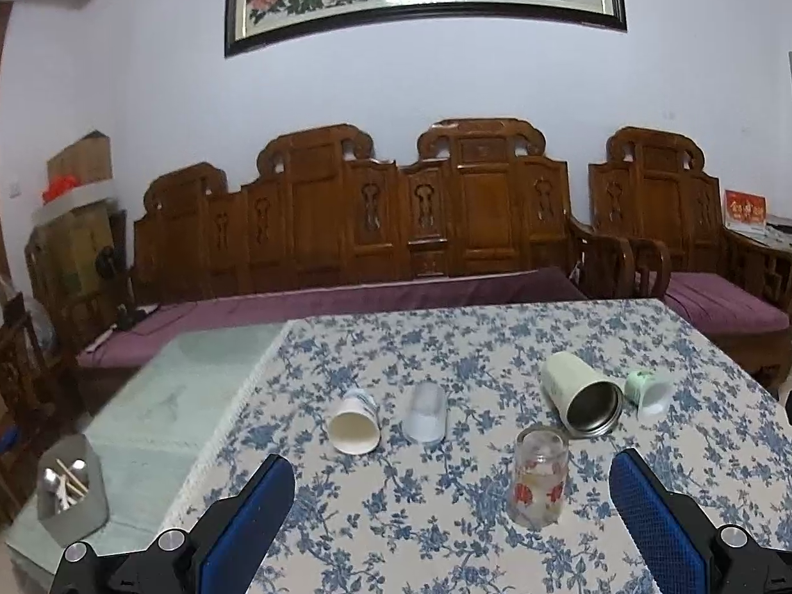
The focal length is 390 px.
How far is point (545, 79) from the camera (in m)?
1.369
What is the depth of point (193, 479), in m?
0.459
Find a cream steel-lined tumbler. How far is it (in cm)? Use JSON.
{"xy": [581, 394], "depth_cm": 53.6}
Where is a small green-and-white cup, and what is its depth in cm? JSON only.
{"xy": [647, 393], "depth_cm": 54.4}
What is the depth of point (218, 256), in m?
1.548
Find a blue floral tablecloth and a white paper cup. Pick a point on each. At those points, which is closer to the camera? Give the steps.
Blue floral tablecloth: at (428, 582), depth ≈ 34.3 cm
White paper cup: at (355, 424), depth ≈ 50.9 cm
Compare the depths: 34.3 < 50.9
Closer: blue floral tablecloth
